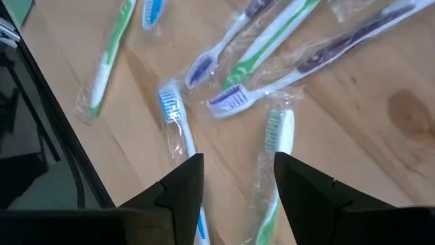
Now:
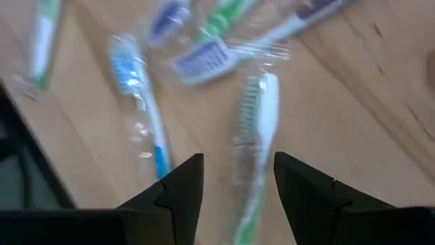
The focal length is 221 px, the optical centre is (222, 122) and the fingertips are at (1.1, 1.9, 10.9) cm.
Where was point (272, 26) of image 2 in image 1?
[280, 78]
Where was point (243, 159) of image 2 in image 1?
[265, 172]
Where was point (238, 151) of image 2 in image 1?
[262, 166]
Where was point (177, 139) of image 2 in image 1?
[207, 158]
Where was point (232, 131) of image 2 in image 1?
[256, 151]
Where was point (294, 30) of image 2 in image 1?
[296, 80]
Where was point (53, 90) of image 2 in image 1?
[105, 118]
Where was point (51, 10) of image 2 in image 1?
[110, 60]
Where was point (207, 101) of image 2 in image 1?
[232, 130]
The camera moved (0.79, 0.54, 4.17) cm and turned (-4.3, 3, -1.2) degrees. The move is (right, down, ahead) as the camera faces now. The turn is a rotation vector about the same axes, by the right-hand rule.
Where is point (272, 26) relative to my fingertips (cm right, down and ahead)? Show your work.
Match in image 1: (280, 78)
Lens distortion: small
With the camera's turn undone = (280, 78) rotated by (4.3, -3, 1.2) degrees = (270, 62)
Disparity in y = 62 − 26 = 36 px
Pixels from centre = 62 − 122 = -60 px
Depth = (focal length × move down − pixels from centre × move ahead) / disparity = (221 × 0.54 − (-60) × 4.17) / 36 = (119.34 − (-250.2)) / 36 = 369.54 / 36 = 10.3 cm
Right of the camera = (x − centre x) × depth / focal length = (272 − 222) × 10.3 / 221 = 2.3 cm
Down from the camera = (y − centre y) × depth / focal length = (26 − 122) × 10.3 / 221 = -4.5 cm
Offset = (right, down, depth) − fingertips = (2.3, -4.5, 10.3) − (1.1, 1.9, 10.9) = (1.2, -6.4, -0.6) cm
Between the fingers? no
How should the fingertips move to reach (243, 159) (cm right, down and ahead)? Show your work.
Match in image 1: (265, 172)
Lens distortion: small
With the camera's turn undone = (265, 172) rotated by (4.3, -3, 1.2) degrees = (252, 155)
Disparity in x = 252 − 243 = 9 px, too small to triangulate
Estimated depth ≈ 12.3 cm
Right of the camera = (x − centre x) × depth / focal length = (243 − 222) × 12.3 / 221 = 1.2 cm
Down from the camera = (y − centre y) × depth / focal length = (159 − 122) × 12.3 / 221 = 2.1 cm
Offset = (right, down, depth) − fingertips = (1.2, 2.1, 12.3) − (1.1, 1.9, 10.9) = (0.1, 0.2, 1.4) cm
Between the fingers? maybe
